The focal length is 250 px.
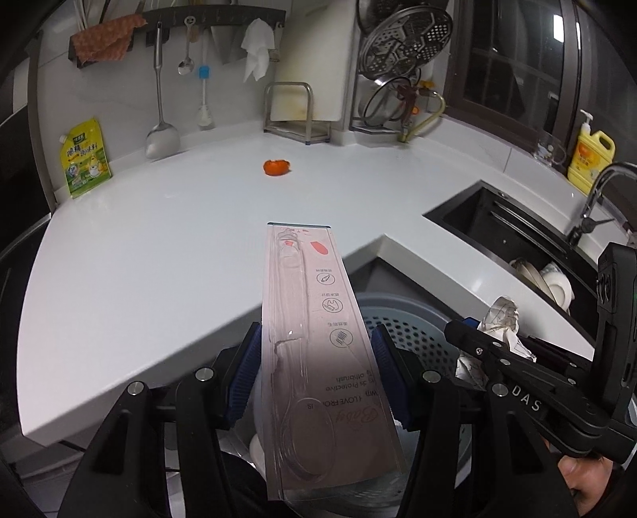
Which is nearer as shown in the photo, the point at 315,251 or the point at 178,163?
the point at 315,251

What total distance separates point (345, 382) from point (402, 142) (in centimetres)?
85.7

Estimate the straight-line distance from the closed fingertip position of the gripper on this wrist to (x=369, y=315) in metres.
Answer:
0.203

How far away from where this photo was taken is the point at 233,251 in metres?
0.247

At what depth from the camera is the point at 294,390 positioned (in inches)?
3.85

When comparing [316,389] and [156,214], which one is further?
[156,214]

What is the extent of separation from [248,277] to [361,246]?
12.9 centimetres

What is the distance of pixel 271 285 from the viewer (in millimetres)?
141

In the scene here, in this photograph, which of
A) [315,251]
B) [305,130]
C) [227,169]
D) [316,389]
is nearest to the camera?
[316,389]

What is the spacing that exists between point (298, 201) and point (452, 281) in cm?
22.8

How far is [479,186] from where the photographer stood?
0.529 metres

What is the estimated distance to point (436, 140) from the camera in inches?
26.90

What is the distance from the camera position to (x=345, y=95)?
0.469 m

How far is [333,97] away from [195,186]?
1.204ft

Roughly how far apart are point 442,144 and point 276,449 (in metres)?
0.880

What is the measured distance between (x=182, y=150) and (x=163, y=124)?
0.125 metres

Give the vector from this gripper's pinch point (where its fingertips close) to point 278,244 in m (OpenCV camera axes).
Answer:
(-0.030, -0.051, 0.048)

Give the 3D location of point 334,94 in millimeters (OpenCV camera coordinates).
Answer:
(36, -397, 462)

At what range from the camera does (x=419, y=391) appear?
72 mm

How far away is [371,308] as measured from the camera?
310 millimetres

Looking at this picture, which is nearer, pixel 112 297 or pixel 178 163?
pixel 112 297

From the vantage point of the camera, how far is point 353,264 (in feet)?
0.920

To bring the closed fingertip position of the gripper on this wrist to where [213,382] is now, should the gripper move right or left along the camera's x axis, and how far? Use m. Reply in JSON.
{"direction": "left", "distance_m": 0.036}

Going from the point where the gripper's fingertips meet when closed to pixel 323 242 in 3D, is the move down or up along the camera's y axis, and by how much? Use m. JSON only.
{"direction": "up", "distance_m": 0.054}

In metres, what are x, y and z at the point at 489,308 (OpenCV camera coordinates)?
(0.186, 0.045, 0.217)

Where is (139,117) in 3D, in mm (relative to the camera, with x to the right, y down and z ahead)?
(-453, -377, 405)

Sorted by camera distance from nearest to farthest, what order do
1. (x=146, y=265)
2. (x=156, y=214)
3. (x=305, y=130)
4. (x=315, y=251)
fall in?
(x=315, y=251) < (x=146, y=265) < (x=156, y=214) < (x=305, y=130)
